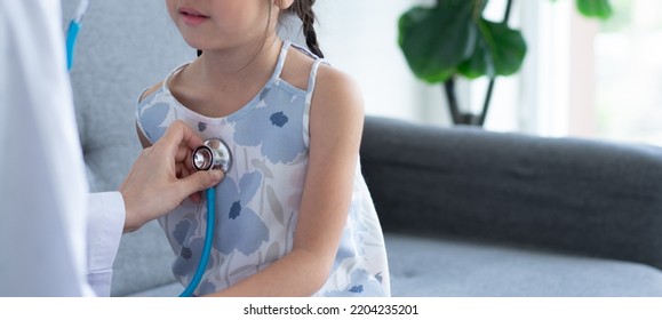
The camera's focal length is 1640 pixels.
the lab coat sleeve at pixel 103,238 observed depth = 1.9 metres.
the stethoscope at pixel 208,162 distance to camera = 1.9 metres.
